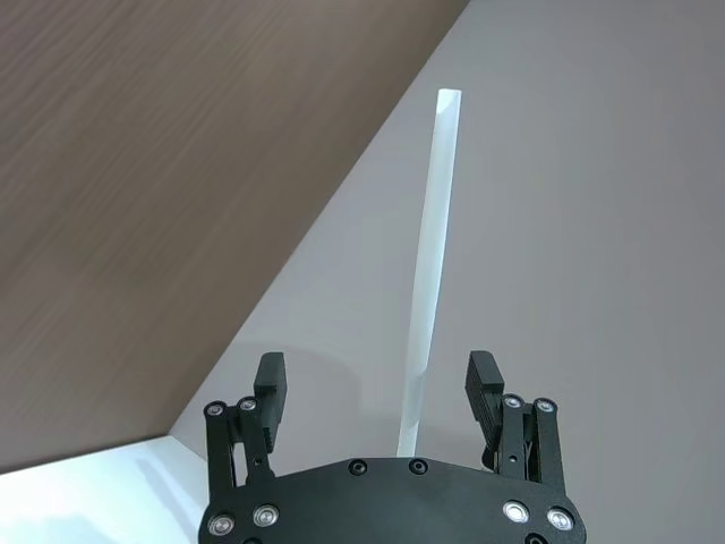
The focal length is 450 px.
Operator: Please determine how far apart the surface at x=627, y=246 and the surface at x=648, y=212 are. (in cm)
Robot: 6.0 cm.
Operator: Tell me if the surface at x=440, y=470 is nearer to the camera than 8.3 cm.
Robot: No.
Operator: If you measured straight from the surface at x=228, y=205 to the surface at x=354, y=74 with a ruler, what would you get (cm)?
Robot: 25.6 cm.
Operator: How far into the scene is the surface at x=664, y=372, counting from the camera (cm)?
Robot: 60.6 cm.
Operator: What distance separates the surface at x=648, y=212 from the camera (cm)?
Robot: 64.5 cm.
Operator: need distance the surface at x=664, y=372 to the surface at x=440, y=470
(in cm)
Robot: 62.3 cm.
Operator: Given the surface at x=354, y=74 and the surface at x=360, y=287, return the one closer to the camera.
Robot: The surface at x=354, y=74.
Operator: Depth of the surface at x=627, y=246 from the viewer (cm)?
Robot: 64.4 cm.
